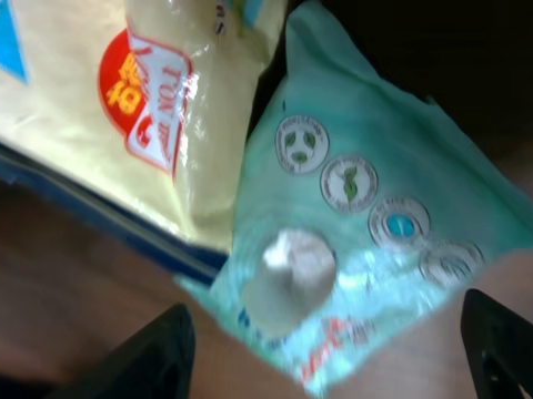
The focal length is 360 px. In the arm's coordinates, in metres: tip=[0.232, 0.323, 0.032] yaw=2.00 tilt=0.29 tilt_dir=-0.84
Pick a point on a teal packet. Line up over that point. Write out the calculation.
Teal packet: at (382, 212)
Spot straight below the gripper: (349, 242)
Offset right in the image: about 0.012 m
Offset up in the image: about 0.030 m
Image right, in the arm's axes = (cos(yaw), sin(yaw)) = (cos(2.00), sin(2.00)) = (-0.416, 0.909)
Image up, in the arm's axes = (-sin(yaw), cos(yaw)) = (-0.909, -0.416)
Move = offset right * image right + offset up * image up = 0.012 * (-0.416, 0.909) + 0.030 * (-0.909, -0.416) = (-0.032, -0.002) m
Goal = tip + move = (0.232, 0.323) + (-0.032, -0.002) = (0.200, 0.321) m
Distance to move = sqrt((-0.032)^2 + (-0.002)^2) = 0.032 m
Lined up before moving (within 0.02 m)? 0.032 >= 0.02, so no
